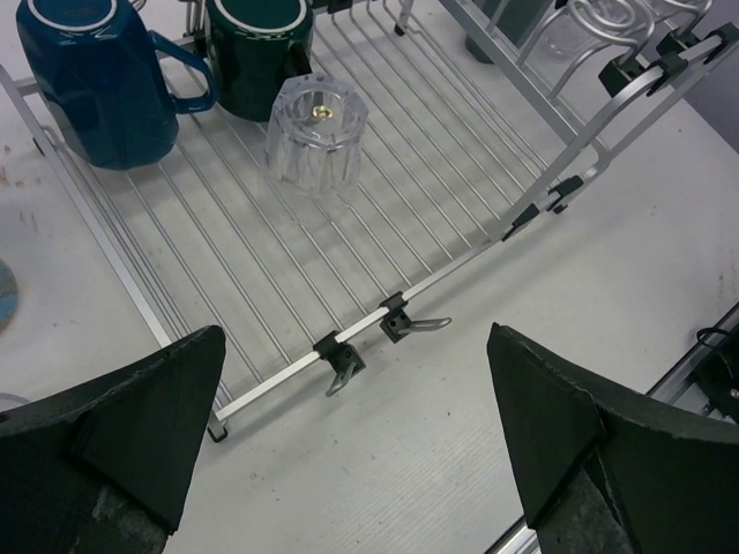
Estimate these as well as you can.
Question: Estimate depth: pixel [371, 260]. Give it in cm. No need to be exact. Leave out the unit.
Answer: 42

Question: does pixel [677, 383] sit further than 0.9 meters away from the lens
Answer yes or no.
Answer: no

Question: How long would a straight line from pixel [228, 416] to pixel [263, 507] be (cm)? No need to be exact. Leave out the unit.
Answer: 9

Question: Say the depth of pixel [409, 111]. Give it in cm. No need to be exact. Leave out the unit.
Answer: 51

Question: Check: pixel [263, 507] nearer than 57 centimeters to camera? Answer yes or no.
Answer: yes

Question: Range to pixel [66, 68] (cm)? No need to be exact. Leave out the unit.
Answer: 27

